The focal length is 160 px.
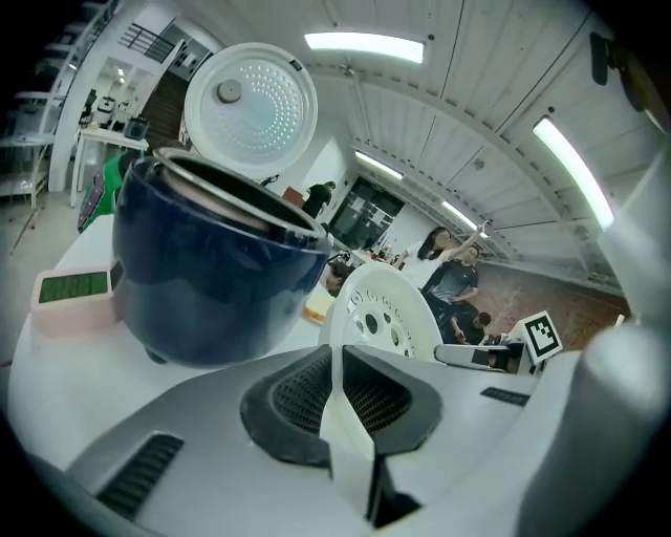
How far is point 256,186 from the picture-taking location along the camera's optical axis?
10.36 inches

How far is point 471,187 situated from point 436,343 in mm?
3415

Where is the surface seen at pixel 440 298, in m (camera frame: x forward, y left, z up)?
(2.010, -1.483, -0.441)

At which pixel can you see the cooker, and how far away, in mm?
(211, 283), 95 mm

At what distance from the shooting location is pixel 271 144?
0.269 m

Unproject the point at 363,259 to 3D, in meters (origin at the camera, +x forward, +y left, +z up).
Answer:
(1.913, -0.320, 0.099)

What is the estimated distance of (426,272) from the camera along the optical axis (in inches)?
60.55

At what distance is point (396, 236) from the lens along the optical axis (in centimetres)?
463.6

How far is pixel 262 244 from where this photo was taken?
4.12 inches

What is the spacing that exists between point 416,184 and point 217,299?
4409mm

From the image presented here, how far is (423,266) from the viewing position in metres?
1.545

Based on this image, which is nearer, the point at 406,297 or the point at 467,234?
the point at 406,297

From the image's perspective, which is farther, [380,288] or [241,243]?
[380,288]

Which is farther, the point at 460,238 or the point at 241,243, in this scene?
the point at 460,238

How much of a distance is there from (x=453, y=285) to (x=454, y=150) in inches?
80.37

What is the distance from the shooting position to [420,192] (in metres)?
3.621

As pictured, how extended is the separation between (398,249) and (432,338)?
191.74 inches

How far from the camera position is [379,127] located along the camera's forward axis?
7.669ft
